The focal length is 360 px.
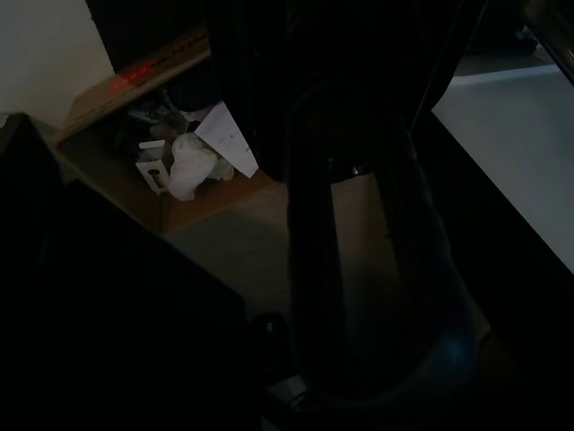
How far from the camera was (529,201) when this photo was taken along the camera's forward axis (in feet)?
1.71

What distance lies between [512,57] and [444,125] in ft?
1.07

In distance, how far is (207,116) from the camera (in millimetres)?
581

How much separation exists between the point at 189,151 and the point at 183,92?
12.2 centimetres

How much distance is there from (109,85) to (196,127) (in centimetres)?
15.5

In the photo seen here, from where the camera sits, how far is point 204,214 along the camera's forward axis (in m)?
0.72

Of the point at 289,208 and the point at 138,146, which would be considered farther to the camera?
the point at 138,146

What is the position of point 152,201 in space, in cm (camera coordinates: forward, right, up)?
(73.5, -28.9, 3.9)

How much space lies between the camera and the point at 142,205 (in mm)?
703

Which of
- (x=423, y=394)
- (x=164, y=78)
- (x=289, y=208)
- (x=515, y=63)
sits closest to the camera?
(x=423, y=394)

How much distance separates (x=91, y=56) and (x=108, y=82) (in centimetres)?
4.7

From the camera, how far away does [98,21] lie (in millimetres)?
564

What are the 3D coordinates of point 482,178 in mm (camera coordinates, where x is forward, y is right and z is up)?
(547, 294, 65)

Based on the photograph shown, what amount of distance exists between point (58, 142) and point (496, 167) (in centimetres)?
68.9

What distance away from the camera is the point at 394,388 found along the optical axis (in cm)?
4.0

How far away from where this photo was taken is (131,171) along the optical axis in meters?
0.70

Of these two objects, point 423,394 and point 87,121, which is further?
point 87,121

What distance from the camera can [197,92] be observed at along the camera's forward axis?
546mm

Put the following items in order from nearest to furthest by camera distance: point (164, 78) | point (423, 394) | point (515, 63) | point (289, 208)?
point (423, 394), point (289, 208), point (164, 78), point (515, 63)

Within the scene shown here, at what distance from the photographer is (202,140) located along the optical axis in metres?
0.65

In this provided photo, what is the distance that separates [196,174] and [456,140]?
1.516 ft

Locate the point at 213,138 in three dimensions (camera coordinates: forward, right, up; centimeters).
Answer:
(60.2, -13.2, 13.8)
